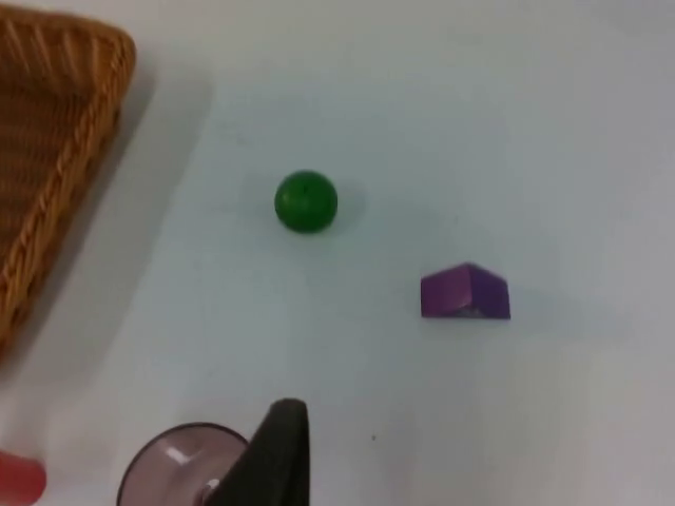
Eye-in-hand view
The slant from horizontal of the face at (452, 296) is 53°.
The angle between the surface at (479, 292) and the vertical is 45°.
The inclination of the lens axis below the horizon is 62°.
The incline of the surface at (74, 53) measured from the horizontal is 73°.
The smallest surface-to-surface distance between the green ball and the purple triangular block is 74 millimetres.
